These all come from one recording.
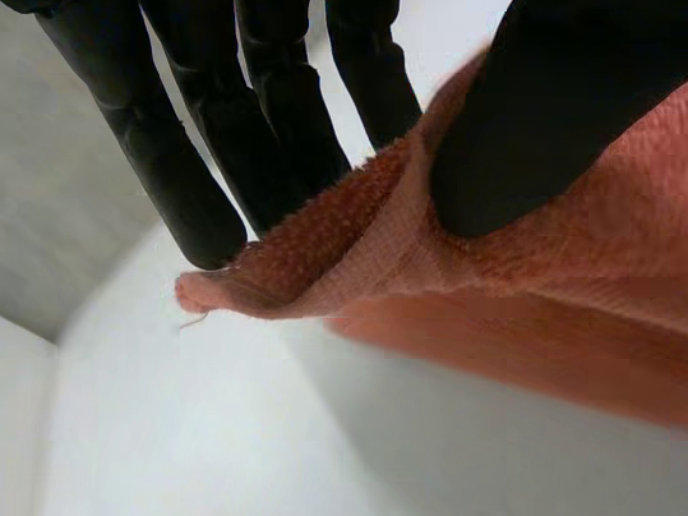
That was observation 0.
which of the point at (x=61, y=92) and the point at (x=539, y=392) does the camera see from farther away That would be the point at (x=61, y=92).
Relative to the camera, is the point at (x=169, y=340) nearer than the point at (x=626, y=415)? No
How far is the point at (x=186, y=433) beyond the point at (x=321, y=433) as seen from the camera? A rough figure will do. By about 73 millimeters.
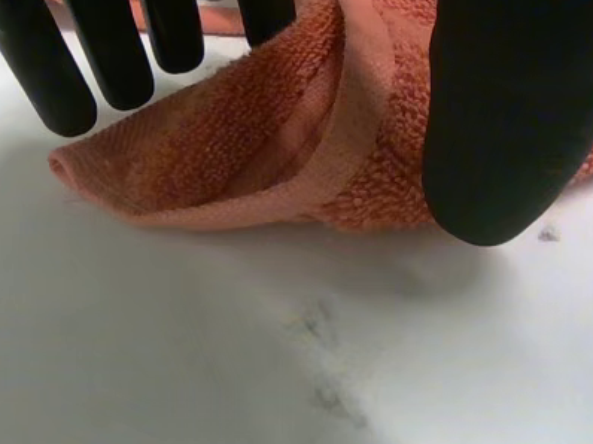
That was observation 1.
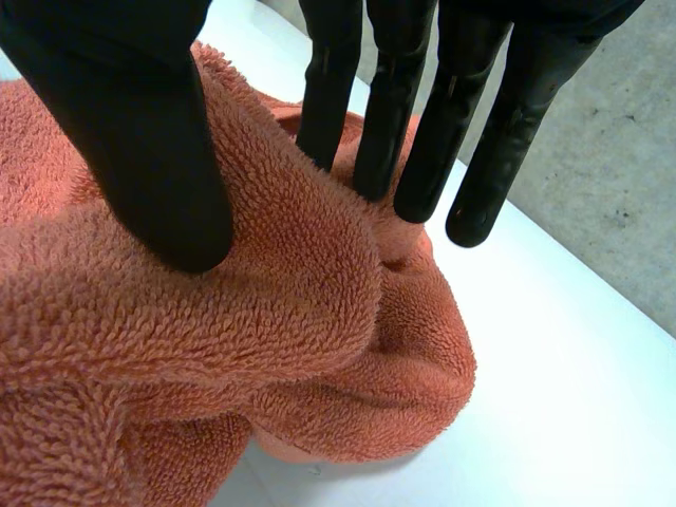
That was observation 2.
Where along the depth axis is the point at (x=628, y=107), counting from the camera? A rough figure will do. That's 496 millimeters.
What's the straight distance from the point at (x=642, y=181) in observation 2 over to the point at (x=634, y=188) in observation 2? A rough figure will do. ~12 millimeters
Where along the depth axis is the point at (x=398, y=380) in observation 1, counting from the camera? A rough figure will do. 152 millimeters or so.
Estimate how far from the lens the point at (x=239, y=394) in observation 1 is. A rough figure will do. Around 148 millimeters.
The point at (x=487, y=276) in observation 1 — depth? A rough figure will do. Estimated at 175 millimeters.
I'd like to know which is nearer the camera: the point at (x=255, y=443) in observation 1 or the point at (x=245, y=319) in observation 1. The point at (x=255, y=443) in observation 1 is closer to the camera.
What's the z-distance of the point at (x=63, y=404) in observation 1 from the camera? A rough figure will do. It's 146 millimeters away.
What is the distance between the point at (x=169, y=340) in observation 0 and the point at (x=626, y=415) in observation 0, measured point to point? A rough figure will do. About 334 millimeters apart.
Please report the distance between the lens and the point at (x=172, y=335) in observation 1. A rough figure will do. About 159 millimeters from the camera.
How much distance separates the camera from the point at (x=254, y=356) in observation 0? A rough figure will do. It's about 300 millimeters away.
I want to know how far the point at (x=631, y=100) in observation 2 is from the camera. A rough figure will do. That's 494 millimeters.
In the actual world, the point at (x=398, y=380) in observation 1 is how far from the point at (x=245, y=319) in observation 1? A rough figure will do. Estimated: 43 millimeters.
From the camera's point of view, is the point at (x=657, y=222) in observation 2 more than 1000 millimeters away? No
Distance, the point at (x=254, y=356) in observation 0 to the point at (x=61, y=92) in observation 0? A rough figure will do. Just about 424 millimeters.
